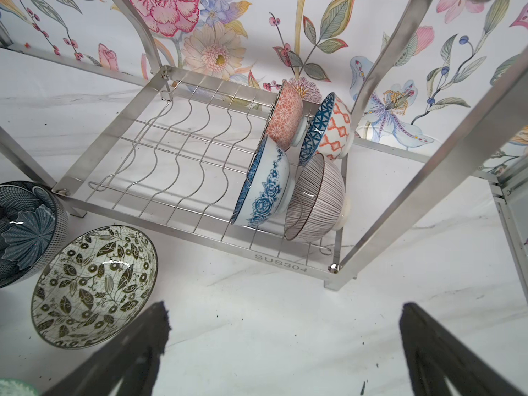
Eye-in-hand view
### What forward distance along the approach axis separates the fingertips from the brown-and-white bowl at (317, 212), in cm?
15.3 cm

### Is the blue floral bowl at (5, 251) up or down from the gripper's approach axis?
down

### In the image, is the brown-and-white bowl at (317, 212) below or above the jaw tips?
above

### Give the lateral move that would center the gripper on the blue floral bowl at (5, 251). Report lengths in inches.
left 13.6 in

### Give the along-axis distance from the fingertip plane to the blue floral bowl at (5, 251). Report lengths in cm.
17.1 cm

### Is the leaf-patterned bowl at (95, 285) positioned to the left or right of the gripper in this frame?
left

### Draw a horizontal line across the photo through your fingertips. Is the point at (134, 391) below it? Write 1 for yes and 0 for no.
1

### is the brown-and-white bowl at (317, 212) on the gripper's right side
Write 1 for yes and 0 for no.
1

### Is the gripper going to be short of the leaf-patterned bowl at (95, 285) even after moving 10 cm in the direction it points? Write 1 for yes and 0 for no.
1

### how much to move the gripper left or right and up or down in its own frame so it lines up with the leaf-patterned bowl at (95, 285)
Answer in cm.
left 22.6 cm; down 15.2 cm

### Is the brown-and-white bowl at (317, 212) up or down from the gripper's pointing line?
down

